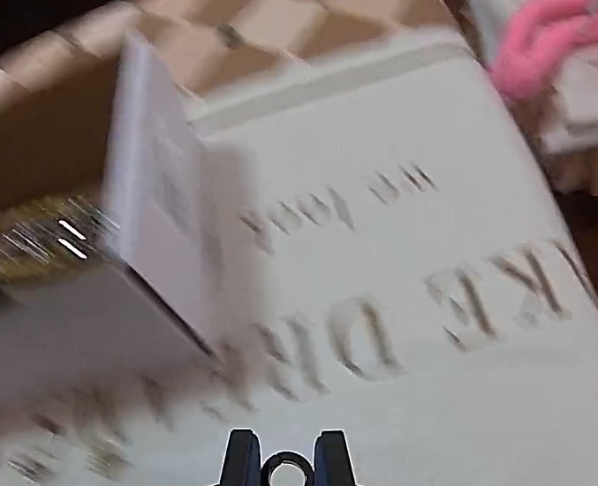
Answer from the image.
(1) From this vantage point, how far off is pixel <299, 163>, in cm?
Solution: 24.5 cm
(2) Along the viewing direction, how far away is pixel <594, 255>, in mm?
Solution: 650 mm
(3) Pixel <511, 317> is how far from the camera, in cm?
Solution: 18.2 cm
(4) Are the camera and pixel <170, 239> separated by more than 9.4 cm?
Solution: yes
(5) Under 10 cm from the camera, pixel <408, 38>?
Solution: no
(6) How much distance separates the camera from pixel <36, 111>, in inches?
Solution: 9.1 in
